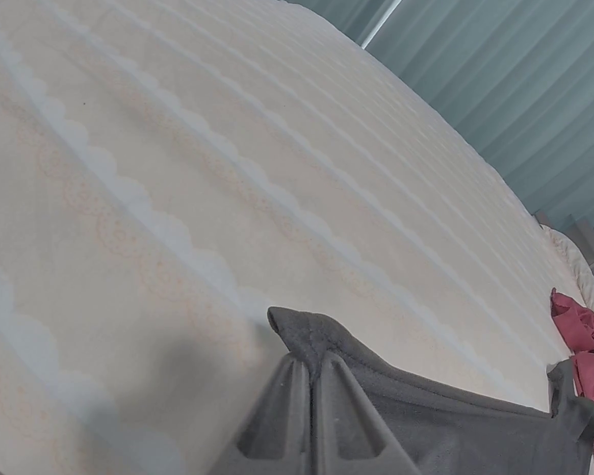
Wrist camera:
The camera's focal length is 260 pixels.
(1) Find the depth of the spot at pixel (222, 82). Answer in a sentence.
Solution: The spot at pixel (222, 82) lies at roughly 8.8 inches from the camera.
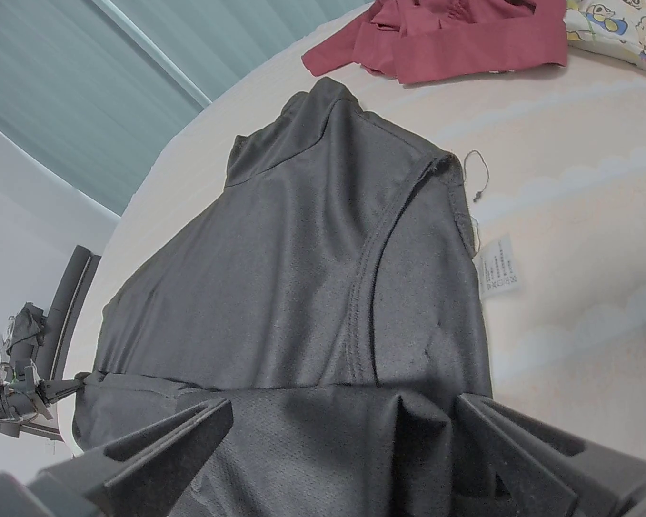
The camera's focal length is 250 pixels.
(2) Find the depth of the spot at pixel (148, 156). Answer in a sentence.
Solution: The spot at pixel (148, 156) lies at roughly 64.0 inches from the camera.
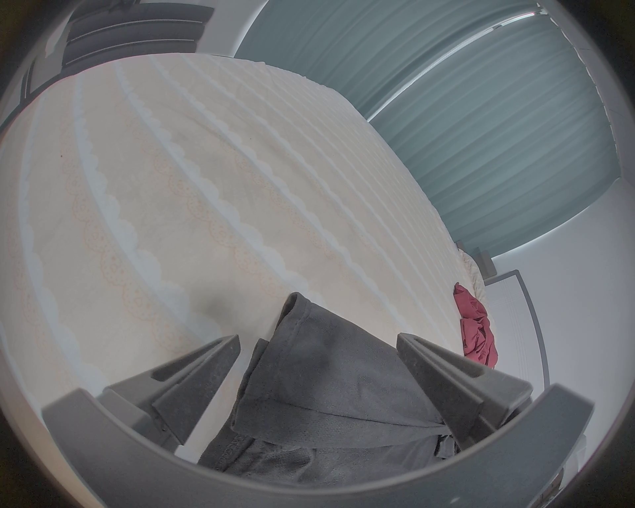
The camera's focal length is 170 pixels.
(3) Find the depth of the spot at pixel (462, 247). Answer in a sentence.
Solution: The spot at pixel (462, 247) lies at roughly 53.3 inches from the camera.
